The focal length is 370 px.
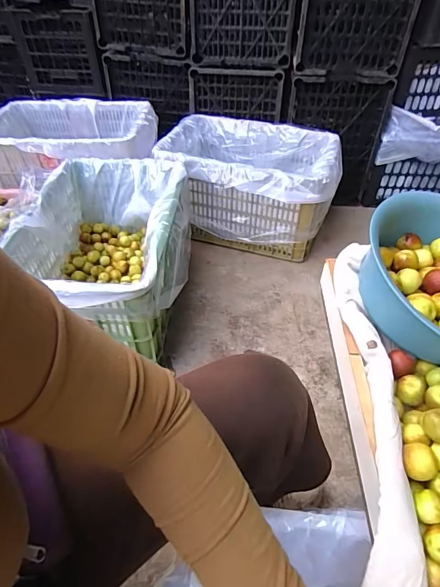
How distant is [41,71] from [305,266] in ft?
4.217

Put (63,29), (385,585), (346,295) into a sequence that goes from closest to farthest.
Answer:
1. (385,585)
2. (346,295)
3. (63,29)

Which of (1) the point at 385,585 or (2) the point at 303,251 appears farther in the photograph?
(2) the point at 303,251

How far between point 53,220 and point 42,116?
2.274 ft

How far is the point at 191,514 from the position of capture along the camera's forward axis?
290mm

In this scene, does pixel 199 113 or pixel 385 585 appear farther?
pixel 199 113

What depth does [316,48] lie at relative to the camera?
1.208m

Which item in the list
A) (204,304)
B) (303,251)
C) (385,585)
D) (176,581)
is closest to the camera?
(385,585)

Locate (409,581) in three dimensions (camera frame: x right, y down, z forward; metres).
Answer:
(0.167, 0.254, 0.329)

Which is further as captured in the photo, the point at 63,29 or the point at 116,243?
the point at 63,29

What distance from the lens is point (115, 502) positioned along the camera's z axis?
1.293ft

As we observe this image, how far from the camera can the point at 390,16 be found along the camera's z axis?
1.097m

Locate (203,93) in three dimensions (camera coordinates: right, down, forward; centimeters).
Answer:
(-6.1, -73.6, 137.3)

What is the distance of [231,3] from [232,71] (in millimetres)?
188

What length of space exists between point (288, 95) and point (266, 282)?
0.679 metres

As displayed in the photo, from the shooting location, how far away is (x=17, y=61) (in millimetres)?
1514

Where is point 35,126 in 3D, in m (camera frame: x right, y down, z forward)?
(-0.709, -0.638, 1.431)

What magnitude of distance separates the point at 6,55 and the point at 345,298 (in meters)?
1.713

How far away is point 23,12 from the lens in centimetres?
137.4

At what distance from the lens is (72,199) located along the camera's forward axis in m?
1.112

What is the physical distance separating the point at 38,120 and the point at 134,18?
51.5 cm

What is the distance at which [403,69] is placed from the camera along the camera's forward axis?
1194 mm

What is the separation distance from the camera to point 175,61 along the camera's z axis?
4.439ft
